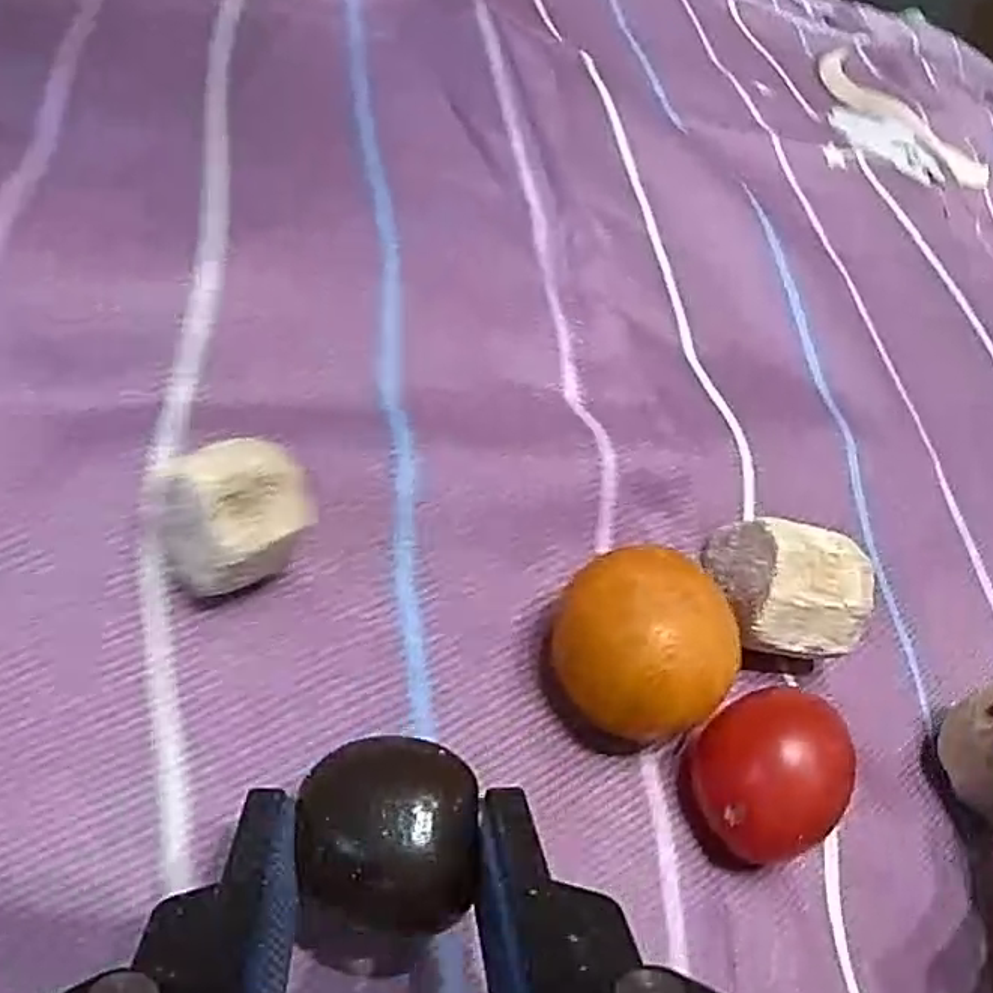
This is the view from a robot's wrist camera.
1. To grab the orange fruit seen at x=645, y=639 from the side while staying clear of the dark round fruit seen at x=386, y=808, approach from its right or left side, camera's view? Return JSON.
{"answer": "right"}
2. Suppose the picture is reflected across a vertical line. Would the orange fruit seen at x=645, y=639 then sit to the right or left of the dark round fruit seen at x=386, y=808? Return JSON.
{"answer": "left"}
